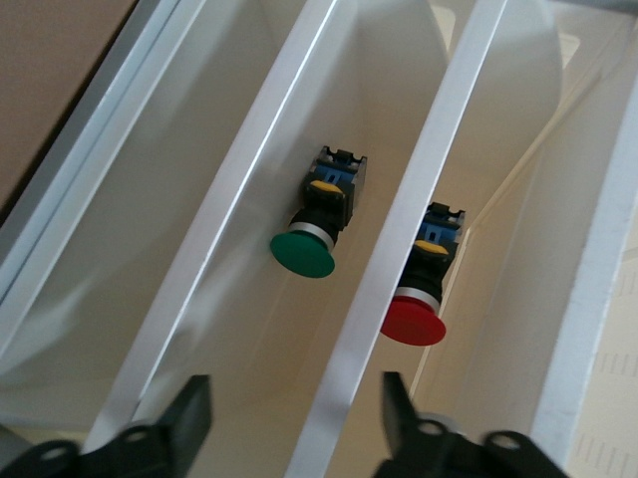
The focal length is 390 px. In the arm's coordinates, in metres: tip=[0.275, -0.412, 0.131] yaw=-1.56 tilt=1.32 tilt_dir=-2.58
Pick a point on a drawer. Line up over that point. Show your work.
Drawer: pixel (389, 250)
Where the gripper would land: (200, 340)
Error right in the picture ≈ 0.048 m
Error up in the picture ≈ 0.055 m
Picture right, in the arm's axes = (cos(yaw), sin(yaw)) = (cos(-1.56), sin(-1.56)) = (0.011, -1.000)
Picture up, in the arm's axes = (-sin(yaw), cos(yaw)) = (1.000, 0.011)
Move = error right * picture right + error up * picture up = 0.048 * (0.011, -1.000) + 0.055 * (1.000, 0.011) = (0.056, -0.047) m
Goal = tip + move = (0.275, -0.412) + (0.056, -0.047) = (0.331, -0.459) m
Distance to move = sqrt(0.056^2 + (-0.047)^2) = 0.073 m
Lined up before moving (within 0.02 m)? 0.073 >= 0.02, so no
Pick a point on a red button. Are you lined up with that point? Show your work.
Red button: pixel (417, 304)
Where the gripper would land: (200, 340)
Error right in the picture ≈ 0.072 m
Error up in the picture ≈ -0.032 m (measured parallel to the ground, though from here the point appears above the landing spot)
Picture right, in the arm's axes = (cos(yaw), sin(yaw)) = (cos(-1.56), sin(-1.56)) = (0.011, -1.000)
Picture up, in the arm's axes = (-sin(yaw), cos(yaw)) = (1.000, 0.011)
Move = error right * picture right + error up * picture up = 0.072 * (0.011, -1.000) + (-0.032) * (1.000, 0.011) = (-0.031, -0.072) m
Goal = tip + move = (0.275, -0.412) + (-0.031, -0.072) = (0.244, -0.484) m
Distance to move = sqrt((-0.031)^2 + (-0.072)^2) = 0.078 m
Lined up (within 0.02 m)? 0.078 >= 0.02, so no
